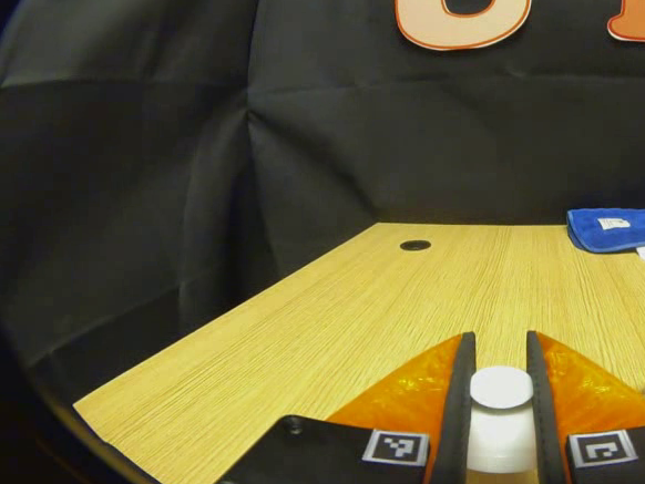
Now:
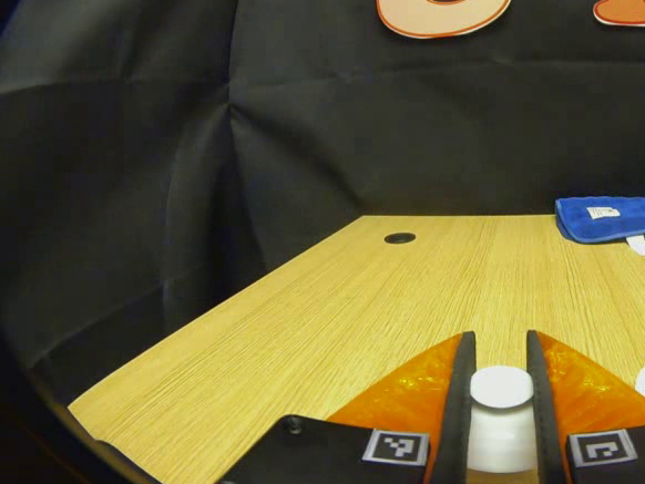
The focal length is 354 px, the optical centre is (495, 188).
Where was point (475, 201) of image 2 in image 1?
[489, 210]
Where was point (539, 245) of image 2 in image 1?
[552, 254]
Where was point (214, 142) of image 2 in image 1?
[232, 146]
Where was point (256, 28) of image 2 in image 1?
[276, 34]
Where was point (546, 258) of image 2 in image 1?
[559, 266]
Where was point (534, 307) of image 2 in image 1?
[549, 312]
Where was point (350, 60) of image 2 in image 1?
[369, 69]
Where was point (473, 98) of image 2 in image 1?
[490, 109]
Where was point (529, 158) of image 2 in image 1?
[543, 170]
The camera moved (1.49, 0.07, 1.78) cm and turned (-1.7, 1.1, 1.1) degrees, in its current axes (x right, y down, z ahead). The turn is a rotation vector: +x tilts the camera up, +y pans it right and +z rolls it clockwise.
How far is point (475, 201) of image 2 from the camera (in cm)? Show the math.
In image 1: (489, 210)
Lens distortion: small
Corrected for the turn = (489, 210) rotated by (1.7, -1.1, -1.1) degrees = (483, 200)
Parallax in x = 483 - 475 = 8 px, too small to triangulate
Estimated depth ≈ 72.4 cm
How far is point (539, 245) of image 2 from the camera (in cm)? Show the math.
In image 1: (552, 254)
Lens distortion: too large to triangulate
Estimated depth ≈ 57.2 cm
